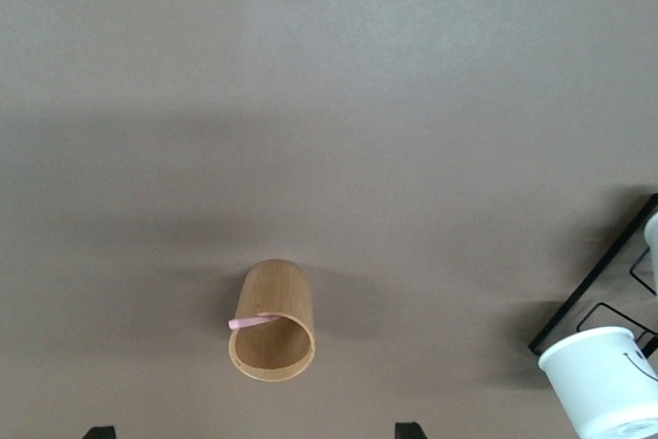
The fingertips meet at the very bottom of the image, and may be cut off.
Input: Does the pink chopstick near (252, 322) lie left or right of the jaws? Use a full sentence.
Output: To grasp the pink chopstick near (252, 322), the jaws have to slide left.
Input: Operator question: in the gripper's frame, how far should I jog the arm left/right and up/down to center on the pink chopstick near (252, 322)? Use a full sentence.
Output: To center the pink chopstick near (252, 322) on the tool axis, the gripper moves 2.1 cm to the left and 3.1 cm down.
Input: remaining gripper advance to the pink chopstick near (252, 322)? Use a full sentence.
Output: The remaining forward travel before the fingers are even with the pink chopstick near (252, 322) is 27.3 cm.
